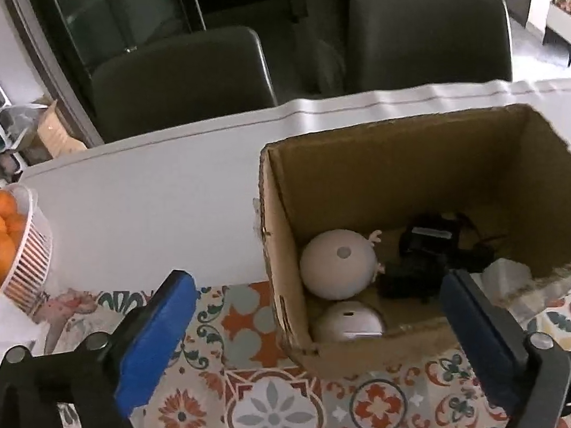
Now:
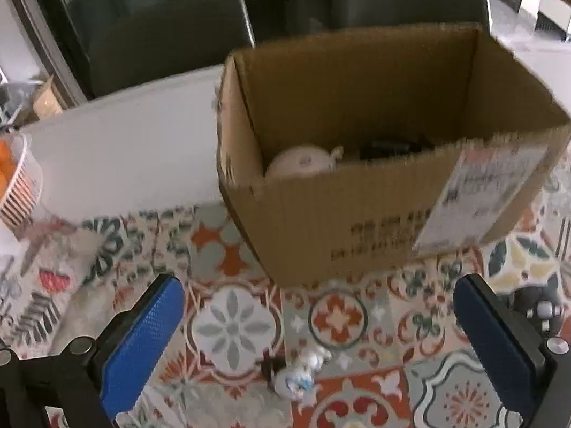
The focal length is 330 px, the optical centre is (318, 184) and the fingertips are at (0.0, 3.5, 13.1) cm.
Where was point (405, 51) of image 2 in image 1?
[452, 136]
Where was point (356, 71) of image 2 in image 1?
[399, 158]
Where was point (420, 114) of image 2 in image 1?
[460, 192]
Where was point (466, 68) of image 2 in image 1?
[509, 146]
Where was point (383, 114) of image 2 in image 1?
[423, 195]
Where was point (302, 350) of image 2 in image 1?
out of view
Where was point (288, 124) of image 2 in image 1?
[324, 213]
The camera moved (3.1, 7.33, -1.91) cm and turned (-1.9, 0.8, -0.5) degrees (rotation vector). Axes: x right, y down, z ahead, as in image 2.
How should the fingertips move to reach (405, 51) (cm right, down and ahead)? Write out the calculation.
In image 1: (452, 136)
Lens distortion: too large to triangulate
Depth ≈ 27.3 cm
Right of the camera ≈ 7.9 cm
Down from the camera ≈ -12.0 cm
From the fingertips = (right, down, depth) - fingertips = (7.9, -12.0, 27.3) - (0.0, 3.5, 13.1) = (7.9, -15.5, 14.2) cm
Between the fingers? no
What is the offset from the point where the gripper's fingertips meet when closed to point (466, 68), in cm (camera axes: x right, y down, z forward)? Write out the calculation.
In image 1: (509, 146)
Lens distortion: too large to triangulate
Depth ≈ 29.1 cm
Right of the camera ≈ 14.8 cm
Down from the camera ≈ -11.5 cm
From the fingertips = (right, down, depth) - fingertips = (14.8, -11.5, 29.1) - (0.0, 3.5, 13.1) = (14.8, -15.0, 16.0) cm
Between the fingers? no
